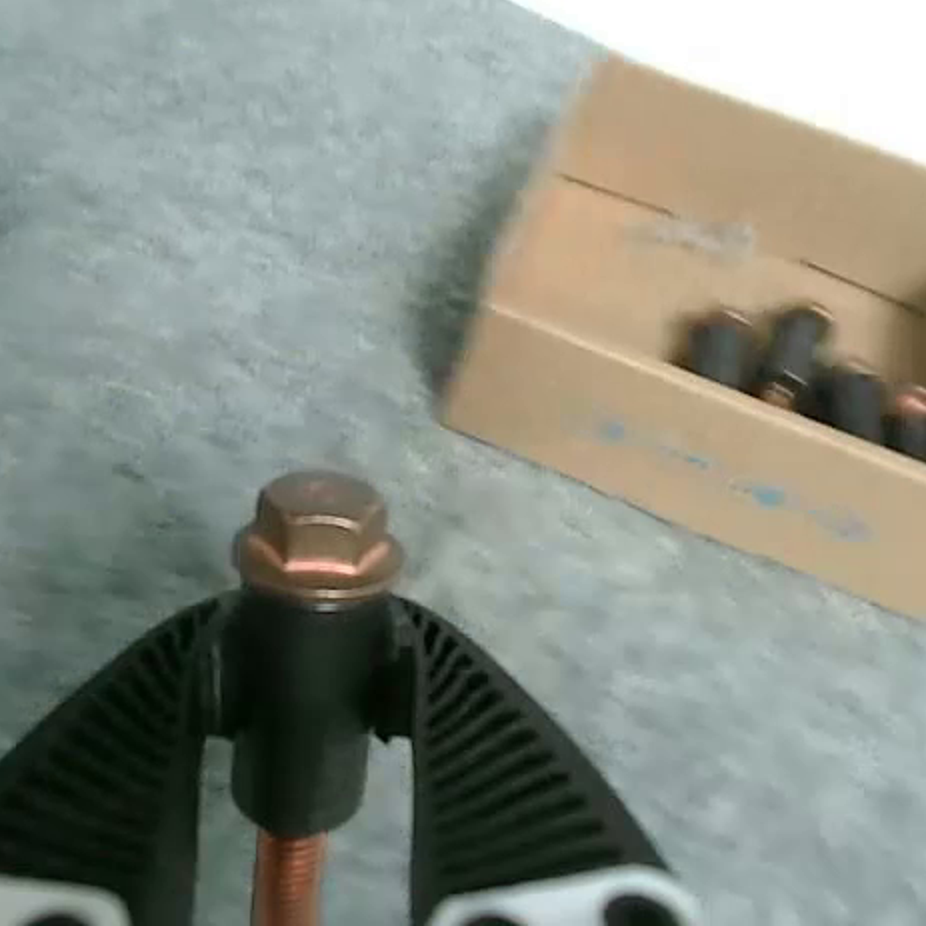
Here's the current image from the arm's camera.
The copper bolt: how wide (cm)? 1.9 centimetres
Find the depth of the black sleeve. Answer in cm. I'd estimate 11.3 centimetres.
